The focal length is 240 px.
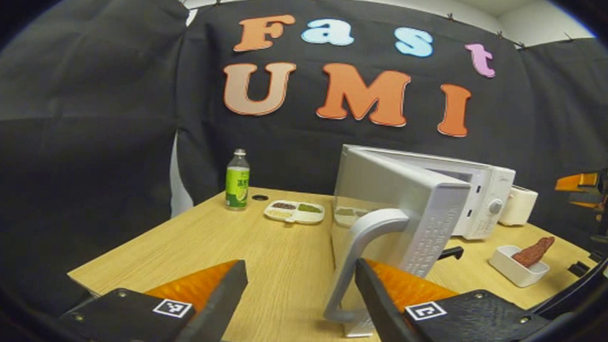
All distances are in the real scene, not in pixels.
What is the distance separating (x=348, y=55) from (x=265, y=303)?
100.9 cm

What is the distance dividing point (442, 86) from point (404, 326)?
3.511ft

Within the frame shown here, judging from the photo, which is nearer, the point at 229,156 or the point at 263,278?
the point at 263,278

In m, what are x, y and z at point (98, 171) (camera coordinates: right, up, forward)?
(-0.736, -0.002, 0.600)

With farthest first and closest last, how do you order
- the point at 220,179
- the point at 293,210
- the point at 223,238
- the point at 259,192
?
the point at 220,179
the point at 259,192
the point at 293,210
the point at 223,238

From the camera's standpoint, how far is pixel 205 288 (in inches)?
3.91

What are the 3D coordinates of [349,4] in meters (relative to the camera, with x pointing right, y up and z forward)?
(0.228, 0.908, 0.844)

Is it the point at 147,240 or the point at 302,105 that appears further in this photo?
the point at 302,105

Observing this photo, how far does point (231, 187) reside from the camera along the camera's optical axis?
61.5cm

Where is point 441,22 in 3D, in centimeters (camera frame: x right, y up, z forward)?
(68.9, 83.1, 78.0)

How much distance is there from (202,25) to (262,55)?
463 millimetres

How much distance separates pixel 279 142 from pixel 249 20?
0.738 meters

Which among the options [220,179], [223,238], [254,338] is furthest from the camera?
[220,179]

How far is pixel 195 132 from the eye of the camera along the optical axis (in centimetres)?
105.3

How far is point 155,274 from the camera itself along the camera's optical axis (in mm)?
278

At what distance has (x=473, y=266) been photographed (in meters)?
0.386

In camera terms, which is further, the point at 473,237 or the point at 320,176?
the point at 320,176

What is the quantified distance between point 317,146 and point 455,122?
628 millimetres

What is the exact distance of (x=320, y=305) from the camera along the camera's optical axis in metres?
0.288

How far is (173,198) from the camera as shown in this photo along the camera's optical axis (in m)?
1.120

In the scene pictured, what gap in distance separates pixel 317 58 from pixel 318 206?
2.290 feet

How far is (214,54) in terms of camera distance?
3.189 ft

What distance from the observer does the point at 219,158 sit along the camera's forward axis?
1.058m
